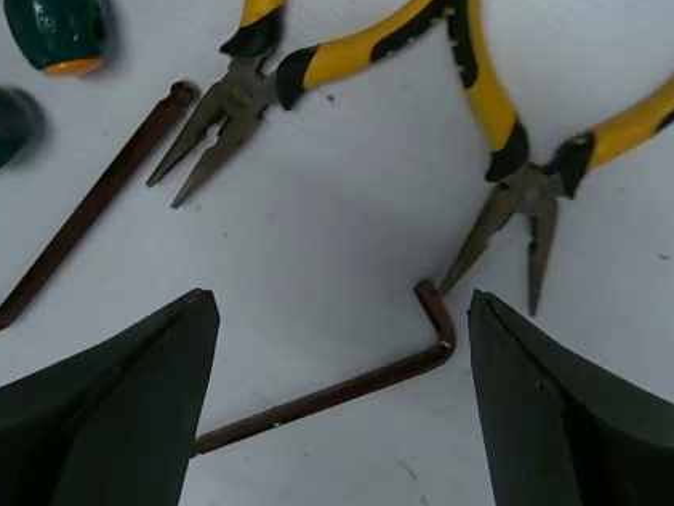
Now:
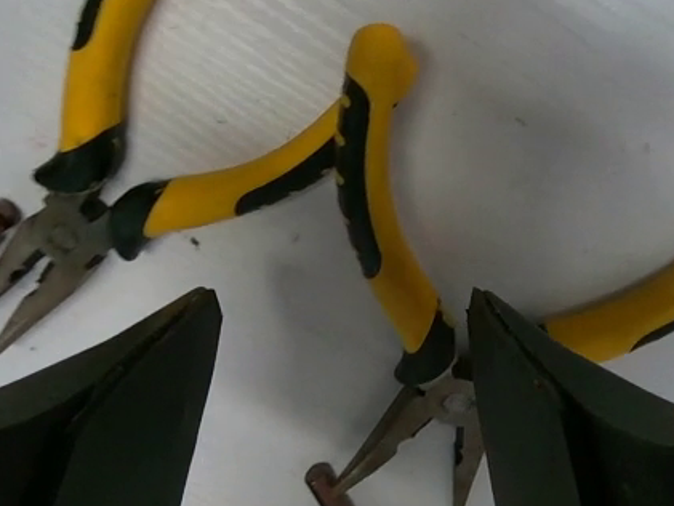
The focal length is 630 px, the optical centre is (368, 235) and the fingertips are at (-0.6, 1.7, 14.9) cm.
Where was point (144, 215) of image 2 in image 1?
[303, 70]
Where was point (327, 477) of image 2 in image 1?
[430, 290]
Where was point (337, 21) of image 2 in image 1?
out of view
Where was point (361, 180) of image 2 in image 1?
[464, 10]
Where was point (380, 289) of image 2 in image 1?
[474, 95]
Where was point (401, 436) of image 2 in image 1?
[491, 230]
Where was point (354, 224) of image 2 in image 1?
[459, 45]
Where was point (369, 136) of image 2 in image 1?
out of view
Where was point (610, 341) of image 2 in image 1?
[639, 128]
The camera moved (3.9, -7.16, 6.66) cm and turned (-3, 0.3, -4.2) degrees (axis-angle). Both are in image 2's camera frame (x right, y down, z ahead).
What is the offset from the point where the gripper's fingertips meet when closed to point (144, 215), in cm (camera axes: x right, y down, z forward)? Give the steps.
Same point in image 1: (303, 70)
Lens distortion: small
With the camera's turn undone = (303, 70) rotated by (3, -0.3, 4.2) degrees = (312, 30)
Disparity in y = 30 - 215 = -185 px
Pixels from centre = 30 - 235 = -205 px
Depth = (focal length * move down - pixels from centre * move ahead) / disparity = (630 * (-7.16) - (-205) * 6.66) / (-185) = (-4510.8 - (-1365.3)) / (-185) = -3145.5 / (-185) = 17.0 cm
Right of the camera = (x - centre x) * depth / focal length = (144 - 368) * 17.0 / 630 = -6.0 cm
Down from the camera = (y - centre y) * depth / focal length = (215 - 235) * 17.0 / 630 = -0.5 cm
From the fingertips = (right, down, depth) - fingertips = (-6.0, -0.5, 17.0) - (-0.6, 1.7, 14.9) = (-5.4, -2.2, 2.1) cm
Would closing now pinch that exact spot? no
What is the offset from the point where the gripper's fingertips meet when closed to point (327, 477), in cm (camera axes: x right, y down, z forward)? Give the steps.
Same point in image 1: (430, 290)
Lens distortion: small
With the camera's turn undone = (430, 290) rotated by (3, -0.3, 4.2) degrees = (423, 261)
Disparity in y = 261 - 477 = -216 px
Pixels from centre = 261 - 235 = 26 px
Depth = (focal length * move down - pixels from centre * move ahead) / disparity = (630 * (-7.16) - 26 * 6.66) / (-216) = (-4510.8 - 173.16) / (-216) = -4683.96 / (-216) = 21.7 cm
Right of the camera = (x - centre x) * depth / focal length = (327 - 368) * 21.7 / 630 = -1.4 cm
Down from the camera = (y - centre y) * depth / focal length = (477 - 235) * 21.7 / 630 = 8.3 cm
From the fingertips = (right, down, depth) - fingertips = (-1.4, 8.3, 21.7) - (-0.6, 1.7, 14.9) = (-0.8, 6.6, 6.8) cm
Would closing now pinch that exact spot? no
